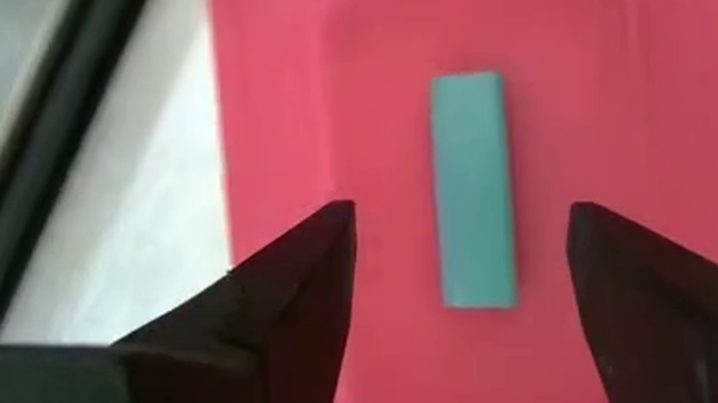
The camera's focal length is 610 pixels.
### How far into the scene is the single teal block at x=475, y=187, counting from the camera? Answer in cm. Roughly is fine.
Roughly 20 cm.

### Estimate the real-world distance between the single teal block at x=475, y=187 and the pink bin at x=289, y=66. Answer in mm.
Roughly 76 mm.

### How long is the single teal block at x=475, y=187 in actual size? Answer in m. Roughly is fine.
Roughly 0.08 m.

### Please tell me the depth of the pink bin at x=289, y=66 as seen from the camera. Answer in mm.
Roughly 211 mm.

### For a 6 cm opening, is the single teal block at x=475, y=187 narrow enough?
Yes.

